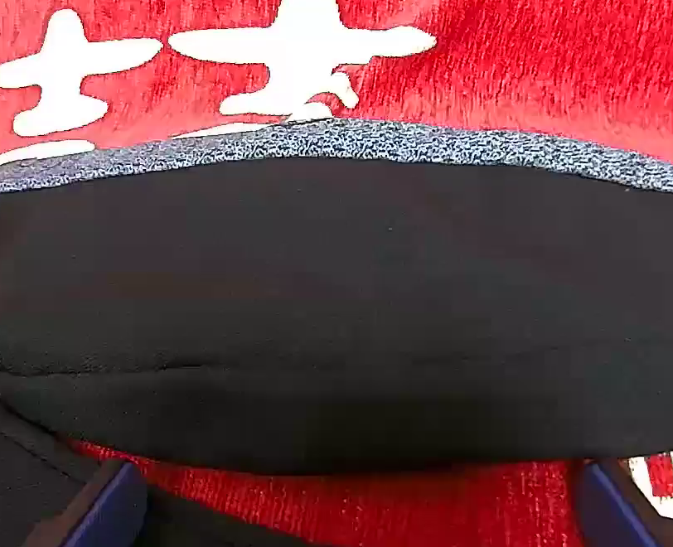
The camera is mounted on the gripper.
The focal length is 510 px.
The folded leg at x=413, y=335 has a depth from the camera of 13 cm.
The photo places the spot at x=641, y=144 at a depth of 27 cm.
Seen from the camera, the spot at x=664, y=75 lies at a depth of 29 cm.
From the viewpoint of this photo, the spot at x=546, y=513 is 10 cm away.
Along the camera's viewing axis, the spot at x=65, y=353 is 13 cm out.
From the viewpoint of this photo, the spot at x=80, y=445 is 12 cm away.
